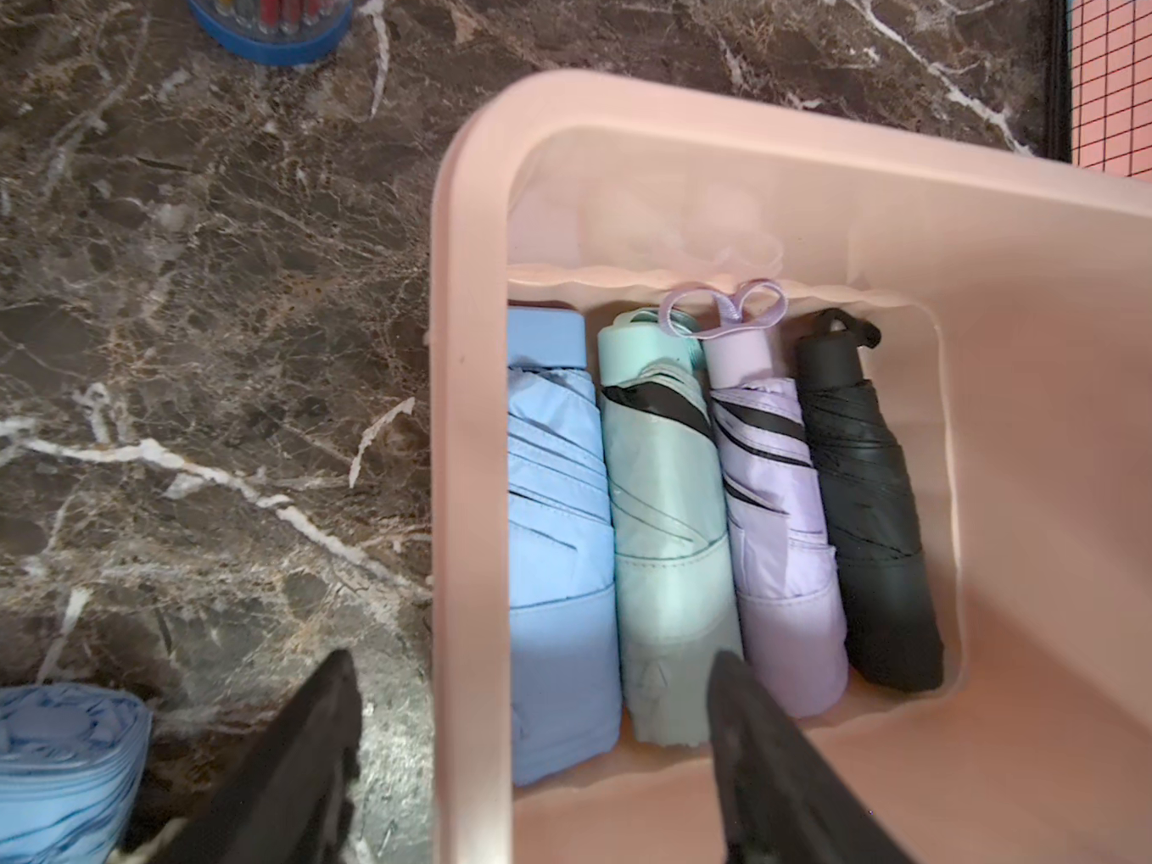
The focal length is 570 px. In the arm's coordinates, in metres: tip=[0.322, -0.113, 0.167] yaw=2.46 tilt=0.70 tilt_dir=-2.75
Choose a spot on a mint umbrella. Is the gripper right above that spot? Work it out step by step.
Mint umbrella: at (678, 602)
Going straight down, the gripper lands at: (515, 663)
Gap right in the image ~ 0.098 m
Gap up in the image ~ -0.021 m (as if seen from straight overhead; perspective puts the point's pixel above the landing spot)
Image right, in the arm's axes = (cos(yaw), sin(yaw)) = (cos(2.46), sin(2.46)) = (-0.777, 0.630)
Image up, in the arm's axes = (-sin(yaw), cos(yaw)) = (-0.630, -0.777)
Move = gap right * image right + gap up * image up = 0.098 * (-0.777, 0.630) + (-0.021) * (-0.630, -0.777) = (-0.063, 0.078) m
New position = tip + move = (0.322, -0.113) + (-0.063, 0.078) = (0.259, -0.035) m
Distance to move = sqrt((-0.063)**2 + 0.078**2) = 0.100 m
Lined up (within 0.02 m)? 0.100 >= 0.02, so no
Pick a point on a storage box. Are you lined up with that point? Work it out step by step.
Storage box: at (1073, 482)
Going straight down, the gripper lands at: (515, 663)
Gap right in the image ~ 0.262 m
Gap up in the image ~ 0.020 m
Image right, in the arm's axes = (cos(yaw), sin(yaw)) = (cos(2.46), sin(2.46)) = (-0.777, 0.630)
Image up, in the arm's axes = (-sin(yaw), cos(yaw)) = (-0.630, -0.777)
Move = gap right * image right + gap up * image up = 0.262 * (-0.777, 0.630) + 0.020 * (-0.630, -0.777) = (-0.216, 0.150) m
New position = tip + move = (0.322, -0.113) + (-0.216, 0.150) = (0.106, 0.037) m
Distance to move = sqrt((-0.216)**2 + 0.150**2) = 0.263 m
Lined up (within 0.02 m)? 0.263 >= 0.02, so no
